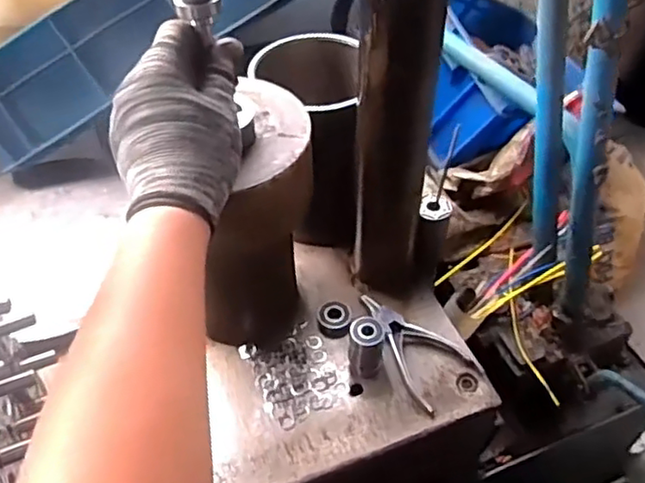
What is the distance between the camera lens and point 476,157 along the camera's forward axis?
90.0 centimetres

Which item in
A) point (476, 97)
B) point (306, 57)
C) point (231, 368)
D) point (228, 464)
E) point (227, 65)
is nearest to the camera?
point (227, 65)

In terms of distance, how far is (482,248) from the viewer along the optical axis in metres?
0.835

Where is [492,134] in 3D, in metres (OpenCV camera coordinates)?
(0.232, -0.146, 0.874)

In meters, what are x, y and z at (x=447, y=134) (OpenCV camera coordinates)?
(0.175, -0.151, 0.903)

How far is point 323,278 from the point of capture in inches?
26.90

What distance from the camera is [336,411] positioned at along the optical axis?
0.579 meters

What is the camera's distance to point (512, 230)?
864mm

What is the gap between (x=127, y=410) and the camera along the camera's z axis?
11.34 inches

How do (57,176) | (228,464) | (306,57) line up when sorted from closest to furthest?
(228,464) < (306,57) < (57,176)

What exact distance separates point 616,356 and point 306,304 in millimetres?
422

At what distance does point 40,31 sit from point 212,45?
1.159ft

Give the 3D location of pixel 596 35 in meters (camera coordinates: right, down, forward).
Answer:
(0.217, -0.163, 0.508)

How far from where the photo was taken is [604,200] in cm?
112.8

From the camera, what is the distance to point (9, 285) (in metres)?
0.665

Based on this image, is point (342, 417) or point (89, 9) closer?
point (342, 417)

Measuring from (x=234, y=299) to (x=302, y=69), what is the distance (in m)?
0.256

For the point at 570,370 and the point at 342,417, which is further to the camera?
the point at 570,370

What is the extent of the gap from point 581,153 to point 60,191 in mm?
571

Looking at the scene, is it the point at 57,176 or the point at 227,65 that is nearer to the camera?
the point at 227,65

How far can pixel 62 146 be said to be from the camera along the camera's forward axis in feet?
2.463

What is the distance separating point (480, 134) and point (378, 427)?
18.51 inches

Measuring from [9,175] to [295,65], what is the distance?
0.376m
